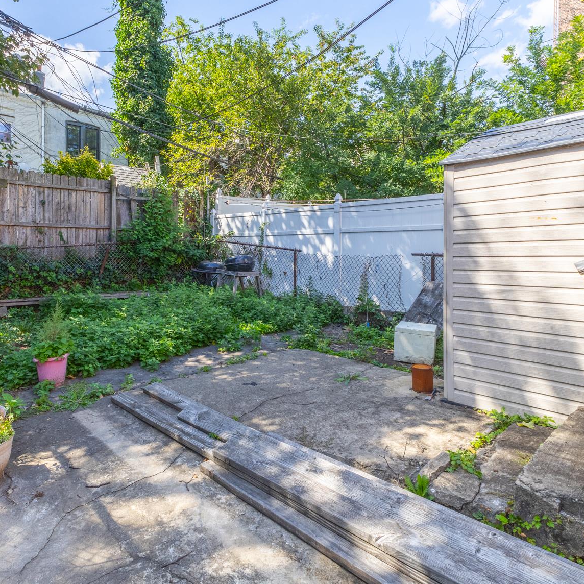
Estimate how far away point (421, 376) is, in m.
3.578
